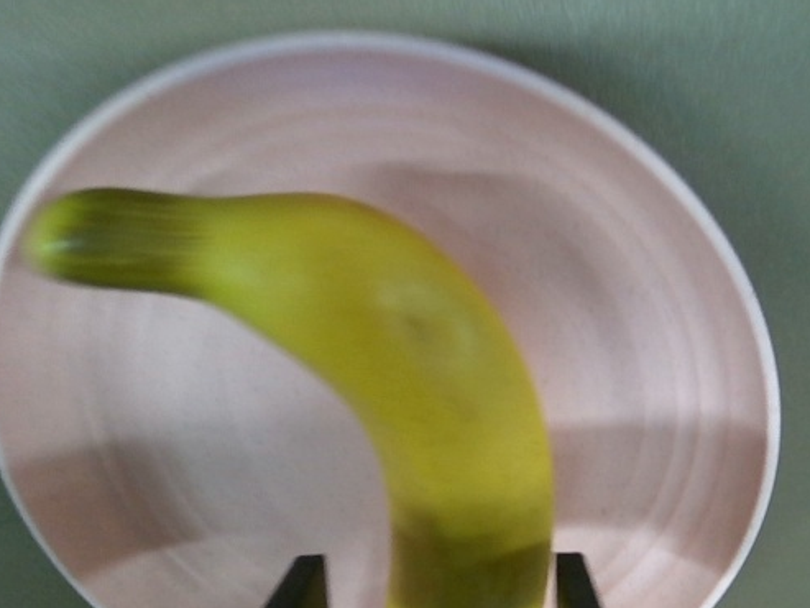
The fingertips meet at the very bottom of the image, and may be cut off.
Q1. Tell me how to nudge the arm so it's aiming right at the banana at [428, 436]. (in inches)
A1. 0.0 inches to the left, 1.9 inches up

Q2. Tell me the along-axis distance from the gripper's tips to the pink plate at [643, 354]. (in inches)
A2. 0.3 inches

Q3. Looking at the image, is the pink plate at [643, 354] situated on the gripper's left or right?
A3. Right

Q4. For the gripper to line up with the pink plate at [643, 354], what vertical move in the gripper's own frame is needed, in inches?
A4. 2.3 inches up

